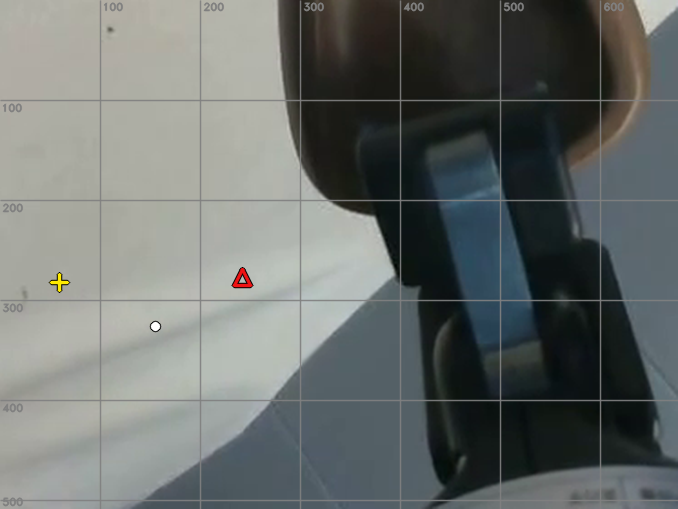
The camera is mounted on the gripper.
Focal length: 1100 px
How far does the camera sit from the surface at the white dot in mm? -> 562 mm.
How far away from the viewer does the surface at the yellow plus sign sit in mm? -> Depth: 470 mm.
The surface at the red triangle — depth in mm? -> Somewhere near 574 mm.
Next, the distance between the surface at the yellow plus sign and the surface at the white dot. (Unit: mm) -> About 98 mm, straight-line.
